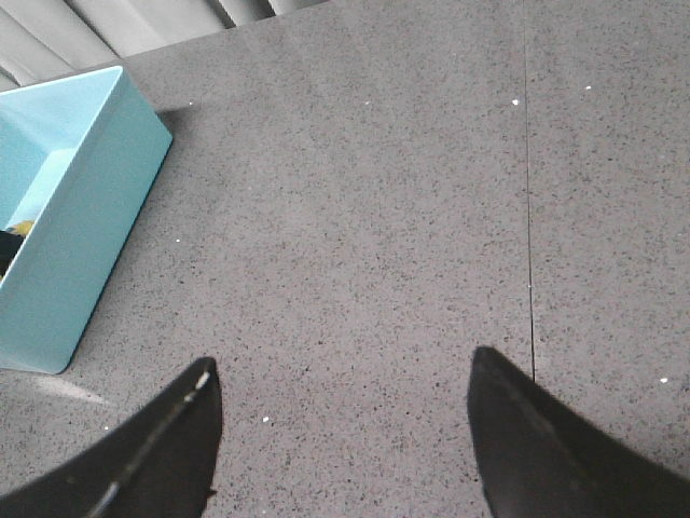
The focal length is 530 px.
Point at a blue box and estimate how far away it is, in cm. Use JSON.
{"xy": [84, 145], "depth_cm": 51.8}
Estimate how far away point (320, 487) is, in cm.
36.0
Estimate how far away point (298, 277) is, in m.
0.462
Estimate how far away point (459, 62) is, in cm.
52.4
